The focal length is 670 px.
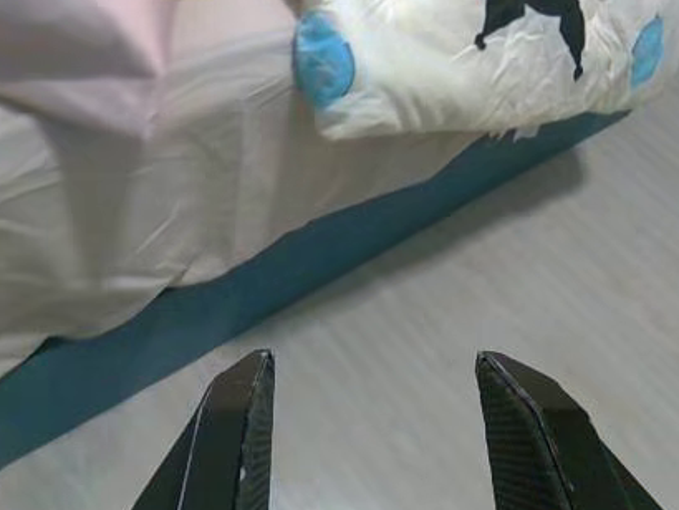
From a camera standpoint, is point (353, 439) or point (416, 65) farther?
point (353, 439)

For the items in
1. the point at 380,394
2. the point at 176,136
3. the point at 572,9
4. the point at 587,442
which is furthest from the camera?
the point at 380,394

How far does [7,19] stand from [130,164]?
0.449 feet

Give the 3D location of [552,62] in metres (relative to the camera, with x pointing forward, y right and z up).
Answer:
(0.768, 0.238, 0.216)

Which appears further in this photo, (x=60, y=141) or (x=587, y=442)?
(x=60, y=141)

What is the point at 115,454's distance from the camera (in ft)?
2.712

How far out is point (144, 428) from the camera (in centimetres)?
84.9

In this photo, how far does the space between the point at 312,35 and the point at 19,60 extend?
0.245 meters

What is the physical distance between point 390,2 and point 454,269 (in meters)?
0.532

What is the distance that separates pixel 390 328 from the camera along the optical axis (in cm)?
98.3

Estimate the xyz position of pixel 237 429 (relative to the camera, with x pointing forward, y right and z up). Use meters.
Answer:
(0.085, -0.013, -0.023)

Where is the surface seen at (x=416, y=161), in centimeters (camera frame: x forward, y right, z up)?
(81.9, 9.2, 11.2)

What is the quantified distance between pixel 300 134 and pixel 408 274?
17.40 inches

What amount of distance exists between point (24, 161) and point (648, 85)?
816 millimetres

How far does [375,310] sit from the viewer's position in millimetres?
998

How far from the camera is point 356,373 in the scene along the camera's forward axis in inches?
36.74

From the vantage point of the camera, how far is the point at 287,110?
0.627 m

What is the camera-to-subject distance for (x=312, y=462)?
85.0cm

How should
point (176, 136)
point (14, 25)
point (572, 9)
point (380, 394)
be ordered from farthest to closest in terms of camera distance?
point (380, 394), point (572, 9), point (176, 136), point (14, 25)

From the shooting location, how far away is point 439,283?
1048 millimetres

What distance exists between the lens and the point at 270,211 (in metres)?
0.715

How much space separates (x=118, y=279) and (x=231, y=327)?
0.984ft
